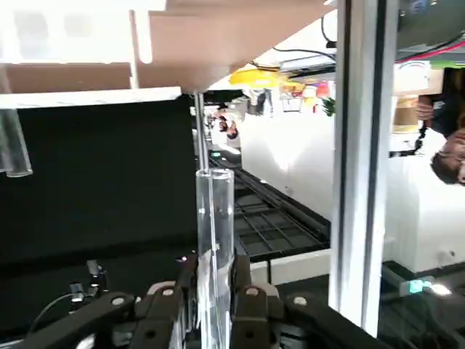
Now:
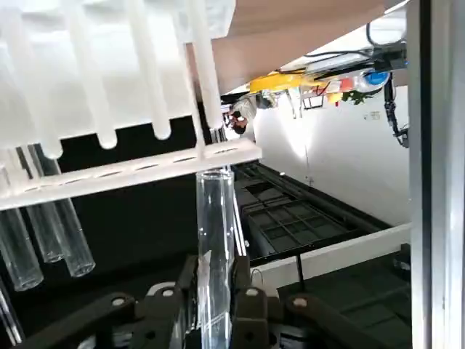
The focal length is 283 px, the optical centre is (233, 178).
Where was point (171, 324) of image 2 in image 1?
on the gripper
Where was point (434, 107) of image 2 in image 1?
[353, 81]
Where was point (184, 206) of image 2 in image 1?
[158, 195]
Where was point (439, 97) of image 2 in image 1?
[356, 72]
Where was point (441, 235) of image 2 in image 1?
[353, 191]
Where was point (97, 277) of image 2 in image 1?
[62, 256]
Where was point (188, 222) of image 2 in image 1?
[161, 211]
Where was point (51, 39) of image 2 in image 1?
out of view
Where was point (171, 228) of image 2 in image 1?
[143, 215]
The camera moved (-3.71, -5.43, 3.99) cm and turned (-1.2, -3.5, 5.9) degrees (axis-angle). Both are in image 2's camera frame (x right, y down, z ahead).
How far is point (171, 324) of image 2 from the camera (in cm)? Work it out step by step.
Match in image 1: it moves with the camera, so can't triangulate
Depth by eye ~ 8.8 cm
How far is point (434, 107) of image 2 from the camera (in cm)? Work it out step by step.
Match in image 1: (353, 81)
Lens distortion: small
Corrected for the turn = (353, 81) rotated by (1.2, 3.5, -5.9) degrees = (364, 58)
Parallax in x = 364 - 434 = -70 px
Pixels from centre = 364 - 233 = 131 px
Depth = (focal length * move right - pixels from centre * move ahead) / parallax = (283 * (-3.71) - 131 * 3.99) / (-70) = (-1049.93 - 522.69) / (-70) = -1572.62 / (-70) = 22.5 cm
